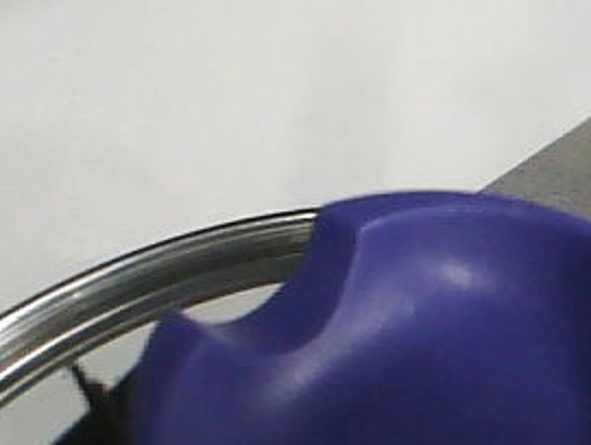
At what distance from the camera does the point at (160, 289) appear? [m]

0.208 meters.

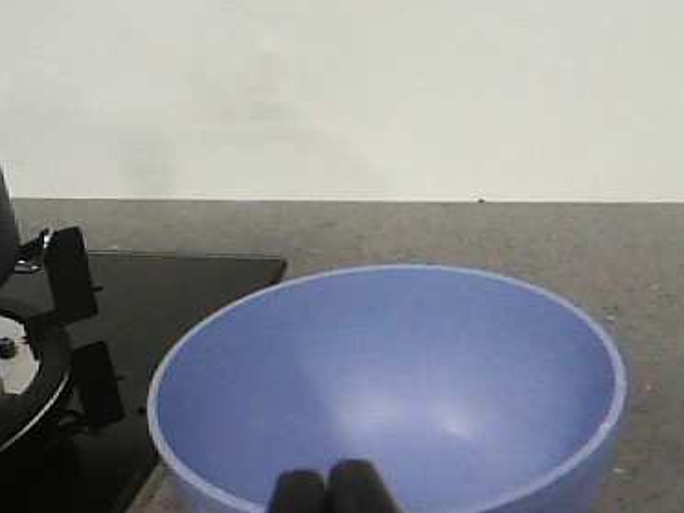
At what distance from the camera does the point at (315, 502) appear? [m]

0.099 meters.

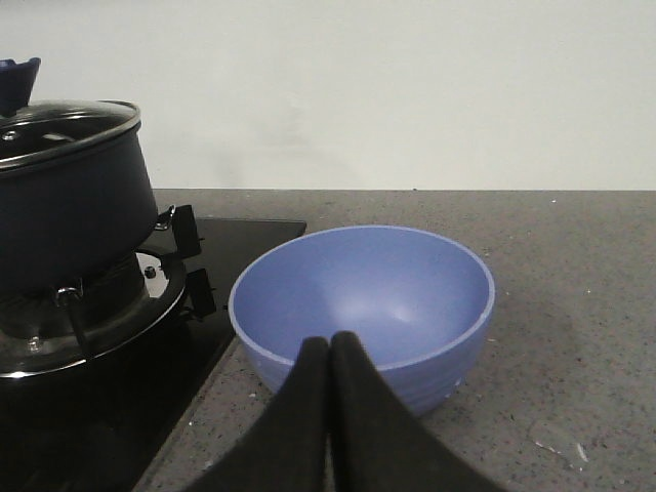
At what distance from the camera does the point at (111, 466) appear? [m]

0.275 meters.

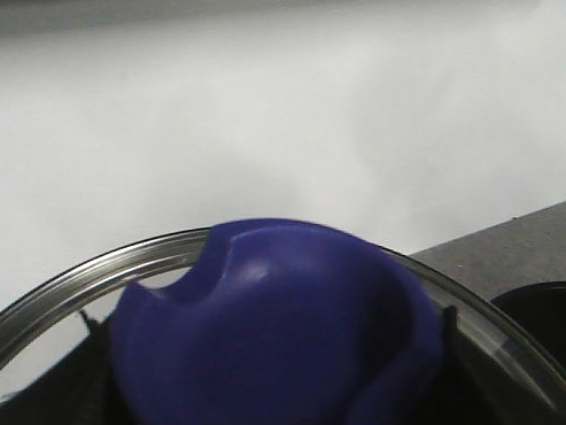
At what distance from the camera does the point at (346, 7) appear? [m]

0.387 meters.

